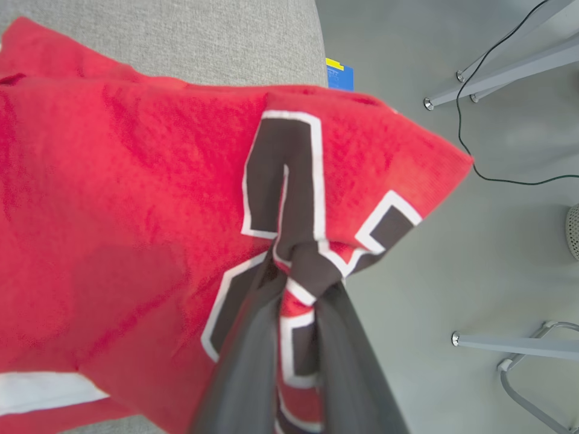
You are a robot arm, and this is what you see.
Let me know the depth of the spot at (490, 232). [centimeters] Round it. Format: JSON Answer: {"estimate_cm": 104}
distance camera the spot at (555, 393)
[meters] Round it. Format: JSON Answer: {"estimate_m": 1.05}
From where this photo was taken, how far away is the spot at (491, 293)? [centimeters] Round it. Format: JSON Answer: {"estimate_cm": 104}
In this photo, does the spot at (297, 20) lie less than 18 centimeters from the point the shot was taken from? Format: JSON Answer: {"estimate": false}
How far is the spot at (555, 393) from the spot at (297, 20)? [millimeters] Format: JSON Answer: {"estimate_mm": 1507}
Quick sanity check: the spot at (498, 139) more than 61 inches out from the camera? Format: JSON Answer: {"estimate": false}
